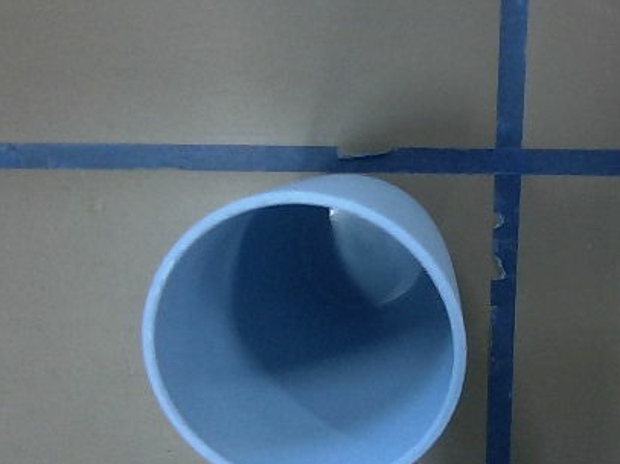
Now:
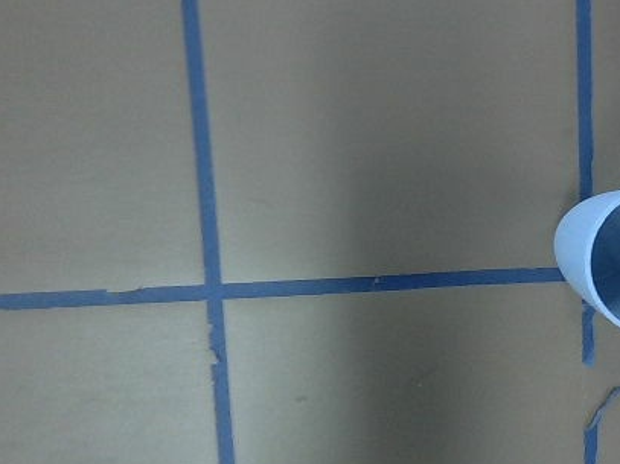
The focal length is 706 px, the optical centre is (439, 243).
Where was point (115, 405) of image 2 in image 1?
hidden
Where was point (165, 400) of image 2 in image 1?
hidden
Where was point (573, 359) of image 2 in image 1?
out of view
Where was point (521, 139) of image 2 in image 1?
out of view
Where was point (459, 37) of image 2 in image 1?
out of view
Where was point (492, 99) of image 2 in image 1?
out of view
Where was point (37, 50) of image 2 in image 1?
out of view
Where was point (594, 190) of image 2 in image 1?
out of view
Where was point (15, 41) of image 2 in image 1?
out of view
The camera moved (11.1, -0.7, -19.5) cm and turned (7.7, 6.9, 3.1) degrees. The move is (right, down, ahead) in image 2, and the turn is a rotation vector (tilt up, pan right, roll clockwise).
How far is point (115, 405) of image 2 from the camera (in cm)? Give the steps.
In image 1: hidden, so can't triangulate
Depth ≈ 46.3 cm
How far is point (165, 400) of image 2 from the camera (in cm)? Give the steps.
In image 1: hidden, so can't triangulate
Depth ≈ 46.5 cm
